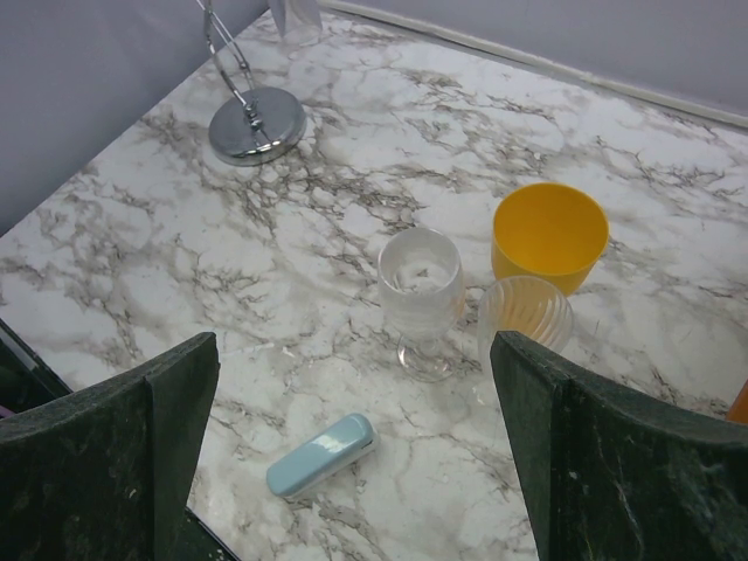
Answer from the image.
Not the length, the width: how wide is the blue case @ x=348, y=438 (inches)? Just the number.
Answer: 1.4
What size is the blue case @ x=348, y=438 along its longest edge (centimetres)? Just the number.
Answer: 10.4
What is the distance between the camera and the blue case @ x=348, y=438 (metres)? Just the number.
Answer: 0.399
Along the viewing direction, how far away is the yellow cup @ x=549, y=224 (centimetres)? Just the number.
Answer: 37.2
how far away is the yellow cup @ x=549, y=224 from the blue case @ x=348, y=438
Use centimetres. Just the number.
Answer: 24.7
